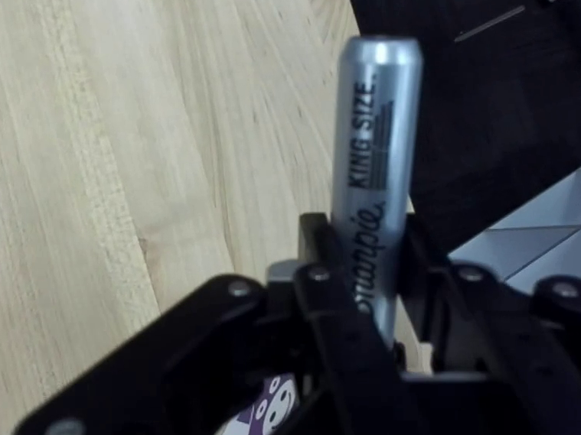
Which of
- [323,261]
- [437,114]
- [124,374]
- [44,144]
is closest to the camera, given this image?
[124,374]

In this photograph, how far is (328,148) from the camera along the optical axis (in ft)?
1.014

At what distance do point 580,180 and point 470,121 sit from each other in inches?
10.96

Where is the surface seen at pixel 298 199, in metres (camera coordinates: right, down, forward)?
(0.004, -0.010, 0.303)

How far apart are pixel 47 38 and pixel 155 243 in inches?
4.56

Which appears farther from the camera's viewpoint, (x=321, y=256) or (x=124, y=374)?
(x=321, y=256)

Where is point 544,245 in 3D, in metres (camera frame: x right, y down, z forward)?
(0.465, 0.050, 1.061)

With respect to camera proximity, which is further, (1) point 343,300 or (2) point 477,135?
(2) point 477,135

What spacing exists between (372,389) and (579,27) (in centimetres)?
158.3

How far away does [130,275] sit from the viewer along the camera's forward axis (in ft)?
0.909

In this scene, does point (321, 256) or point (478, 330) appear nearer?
point (478, 330)

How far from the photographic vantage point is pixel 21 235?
0.867 feet

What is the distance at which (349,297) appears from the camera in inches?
4.74

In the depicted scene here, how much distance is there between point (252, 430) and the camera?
0.257 metres

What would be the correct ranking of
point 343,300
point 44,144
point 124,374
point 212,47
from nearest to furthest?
point 124,374 → point 343,300 → point 44,144 → point 212,47

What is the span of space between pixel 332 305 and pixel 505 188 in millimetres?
1322

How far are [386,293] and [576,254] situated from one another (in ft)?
2.999

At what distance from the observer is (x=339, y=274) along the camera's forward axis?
130mm

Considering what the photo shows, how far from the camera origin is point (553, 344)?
10.2 centimetres

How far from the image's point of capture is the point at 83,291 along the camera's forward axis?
0.888 ft

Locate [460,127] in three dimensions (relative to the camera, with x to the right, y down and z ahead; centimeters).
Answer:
(39.2, -21.1, 131.7)

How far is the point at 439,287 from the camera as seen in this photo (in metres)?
0.137

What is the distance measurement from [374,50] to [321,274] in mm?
58
